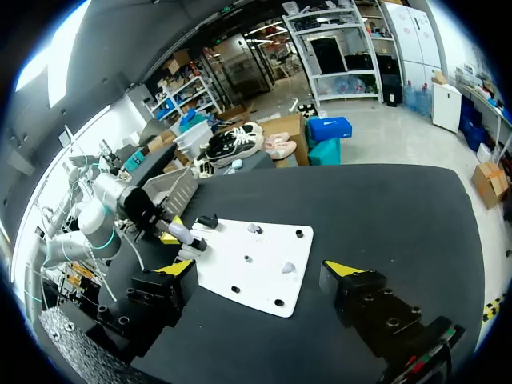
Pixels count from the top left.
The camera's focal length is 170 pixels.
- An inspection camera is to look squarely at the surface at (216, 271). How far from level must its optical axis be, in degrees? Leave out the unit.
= 90
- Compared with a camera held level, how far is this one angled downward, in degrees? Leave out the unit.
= 39
